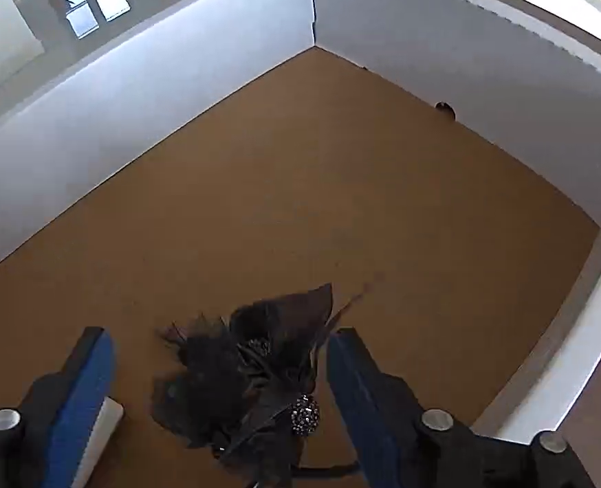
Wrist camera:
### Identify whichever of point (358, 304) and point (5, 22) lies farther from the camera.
point (5, 22)

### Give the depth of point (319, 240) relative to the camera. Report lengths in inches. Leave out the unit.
10.5

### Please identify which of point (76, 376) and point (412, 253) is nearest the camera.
point (76, 376)

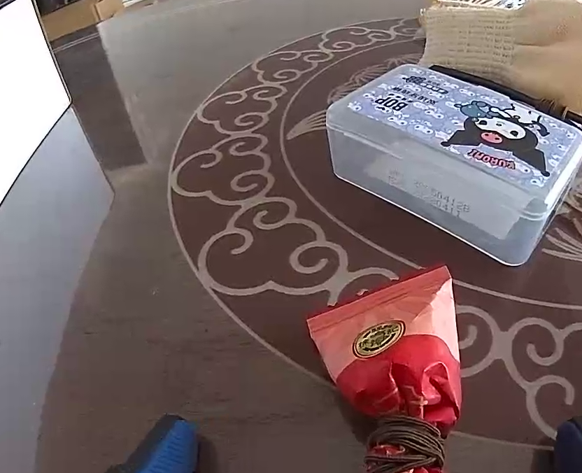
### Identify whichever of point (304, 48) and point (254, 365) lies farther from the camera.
point (304, 48)

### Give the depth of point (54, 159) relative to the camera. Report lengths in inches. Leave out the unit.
9.9

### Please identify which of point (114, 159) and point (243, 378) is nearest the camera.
point (243, 378)

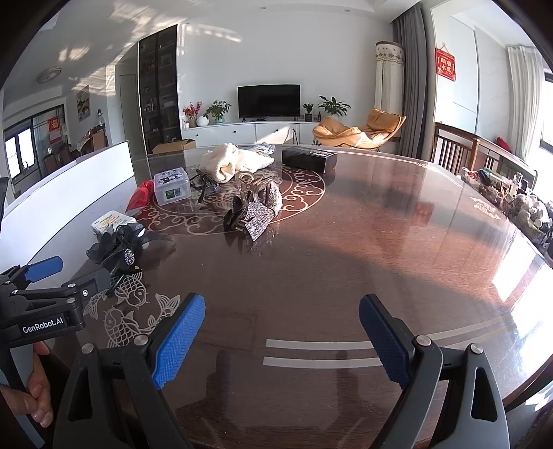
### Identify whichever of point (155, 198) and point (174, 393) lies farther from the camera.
point (155, 198)

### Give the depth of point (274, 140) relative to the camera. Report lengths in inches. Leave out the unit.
109.7

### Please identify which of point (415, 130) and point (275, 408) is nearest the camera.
point (275, 408)

